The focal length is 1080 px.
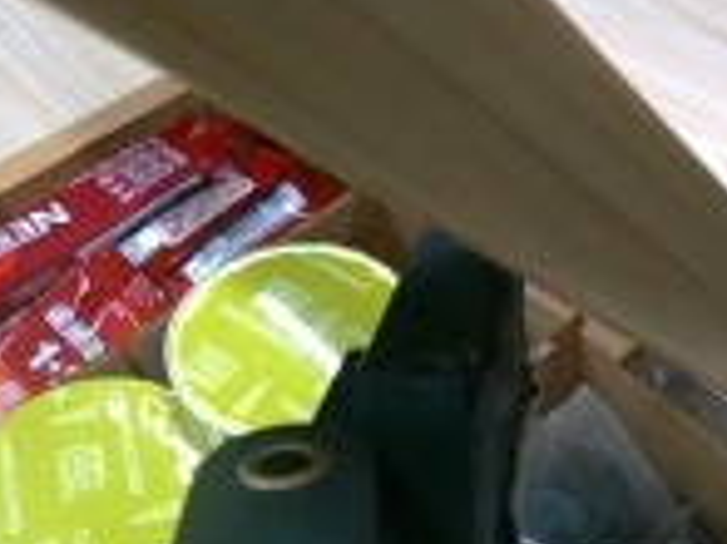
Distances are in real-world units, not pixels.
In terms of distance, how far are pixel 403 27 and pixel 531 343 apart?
18.2cm

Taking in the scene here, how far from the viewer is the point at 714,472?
202 mm

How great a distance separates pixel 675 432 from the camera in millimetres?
206

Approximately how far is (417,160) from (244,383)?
6.81 inches

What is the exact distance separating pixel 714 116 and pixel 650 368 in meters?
0.185

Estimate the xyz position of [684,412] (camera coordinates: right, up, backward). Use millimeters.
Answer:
(62, -28, -202)

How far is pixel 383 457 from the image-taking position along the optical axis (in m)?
0.074

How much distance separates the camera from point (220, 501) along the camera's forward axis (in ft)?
0.225

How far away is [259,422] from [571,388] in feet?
0.206

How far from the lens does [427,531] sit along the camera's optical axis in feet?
0.248

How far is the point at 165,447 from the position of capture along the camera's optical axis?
0.231m

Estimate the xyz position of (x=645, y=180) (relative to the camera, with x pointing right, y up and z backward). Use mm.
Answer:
(19, 6, -72)

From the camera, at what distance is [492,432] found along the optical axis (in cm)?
7.9

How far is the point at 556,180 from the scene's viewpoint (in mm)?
68

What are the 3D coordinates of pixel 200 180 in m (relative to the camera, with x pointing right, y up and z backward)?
(-0.038, 0.023, -0.279)

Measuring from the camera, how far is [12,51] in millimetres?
482
